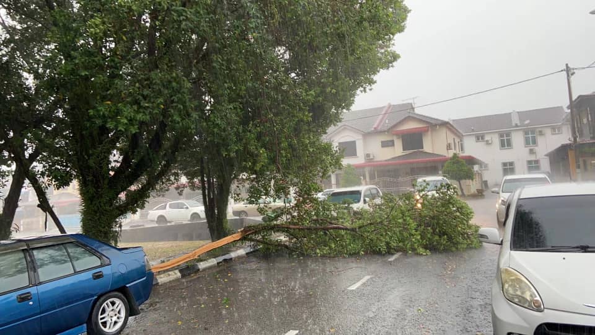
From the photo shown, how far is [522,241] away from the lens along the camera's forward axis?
398 centimetres

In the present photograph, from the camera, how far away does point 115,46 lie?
7.10 m

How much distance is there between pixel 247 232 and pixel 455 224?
5.17 metres

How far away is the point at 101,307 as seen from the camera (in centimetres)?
490

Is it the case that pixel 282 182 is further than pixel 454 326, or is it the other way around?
pixel 282 182

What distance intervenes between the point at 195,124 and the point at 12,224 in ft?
24.4

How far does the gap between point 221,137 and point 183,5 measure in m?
2.61

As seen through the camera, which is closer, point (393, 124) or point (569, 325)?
point (569, 325)

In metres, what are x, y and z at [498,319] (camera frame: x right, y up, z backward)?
(1.72, -1.30, -3.39)

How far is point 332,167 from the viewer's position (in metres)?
11.1

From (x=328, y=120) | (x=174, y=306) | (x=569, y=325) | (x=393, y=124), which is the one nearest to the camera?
(x=569, y=325)

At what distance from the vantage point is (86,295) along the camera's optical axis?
4.72 m

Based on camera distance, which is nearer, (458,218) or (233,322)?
(233,322)

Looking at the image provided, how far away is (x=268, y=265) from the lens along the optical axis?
9375mm

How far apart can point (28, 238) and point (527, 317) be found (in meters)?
5.45

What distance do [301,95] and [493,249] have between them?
19.5 feet

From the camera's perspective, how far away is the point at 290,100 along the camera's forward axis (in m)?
9.58

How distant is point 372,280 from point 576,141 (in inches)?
1005

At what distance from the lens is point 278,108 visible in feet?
31.0

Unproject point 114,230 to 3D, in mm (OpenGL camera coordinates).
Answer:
(-4235, -1455, -9117)

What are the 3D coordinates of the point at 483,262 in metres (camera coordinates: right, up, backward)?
(3.85, -1.96, -8.18)

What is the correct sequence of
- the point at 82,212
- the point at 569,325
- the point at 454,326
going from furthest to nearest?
the point at 82,212 → the point at 454,326 → the point at 569,325

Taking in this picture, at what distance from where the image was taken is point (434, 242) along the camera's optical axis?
9.68 m
